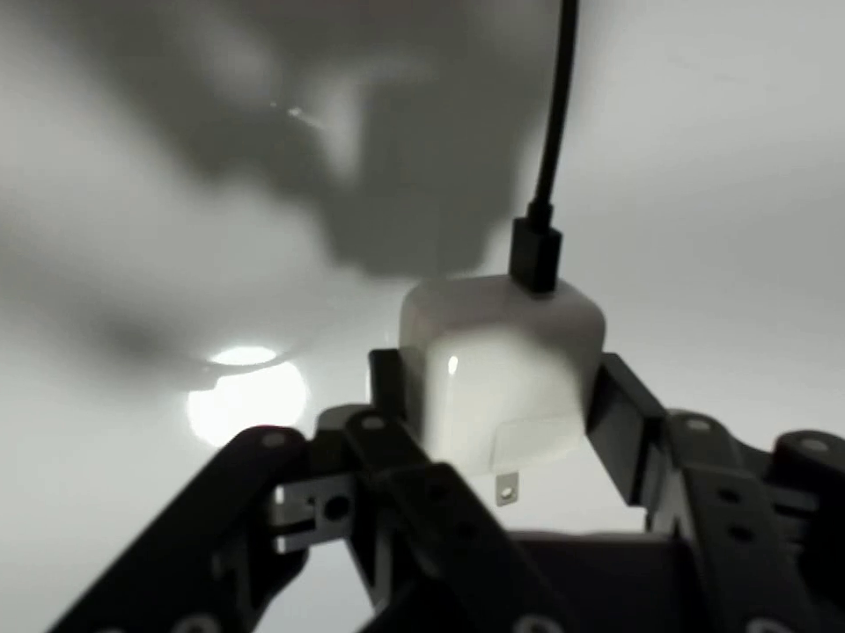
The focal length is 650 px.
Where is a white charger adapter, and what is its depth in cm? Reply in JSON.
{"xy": [498, 344], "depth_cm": 14.1}
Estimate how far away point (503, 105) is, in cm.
19.7
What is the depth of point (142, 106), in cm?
17.1
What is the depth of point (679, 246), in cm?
23.5
